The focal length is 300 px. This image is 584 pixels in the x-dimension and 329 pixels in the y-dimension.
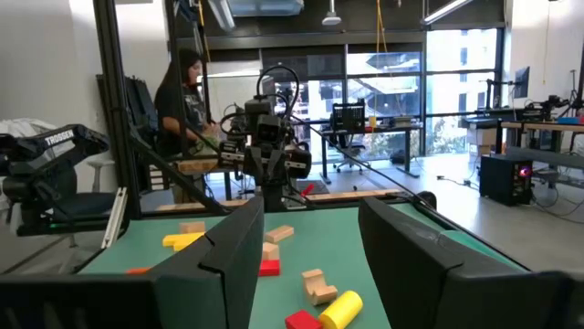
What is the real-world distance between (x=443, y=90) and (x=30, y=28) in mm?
5446

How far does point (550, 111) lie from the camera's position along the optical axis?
3536 millimetres

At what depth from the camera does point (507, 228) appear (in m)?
2.747

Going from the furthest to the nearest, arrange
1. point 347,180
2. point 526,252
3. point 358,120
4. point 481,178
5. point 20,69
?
point 358,120 → point 347,180 → point 481,178 → point 20,69 → point 526,252

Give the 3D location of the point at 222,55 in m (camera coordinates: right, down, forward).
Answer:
(-1.122, -1.794, 4.896)

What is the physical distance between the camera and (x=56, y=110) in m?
2.789

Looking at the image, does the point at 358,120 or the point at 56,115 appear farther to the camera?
the point at 358,120

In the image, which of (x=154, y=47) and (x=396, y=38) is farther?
(x=396, y=38)

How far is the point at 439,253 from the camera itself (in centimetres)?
6.6

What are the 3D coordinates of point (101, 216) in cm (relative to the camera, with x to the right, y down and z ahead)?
(-51.6, 14.2, 80.9)

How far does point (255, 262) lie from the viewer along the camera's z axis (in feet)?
0.290

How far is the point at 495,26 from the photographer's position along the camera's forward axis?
4.835m

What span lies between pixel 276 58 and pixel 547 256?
4.242 m

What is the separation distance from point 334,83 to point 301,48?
0.786 m

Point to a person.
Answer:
(182, 100)

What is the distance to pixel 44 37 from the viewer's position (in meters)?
2.698

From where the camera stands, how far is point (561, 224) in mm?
2779

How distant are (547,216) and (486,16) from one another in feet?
11.482
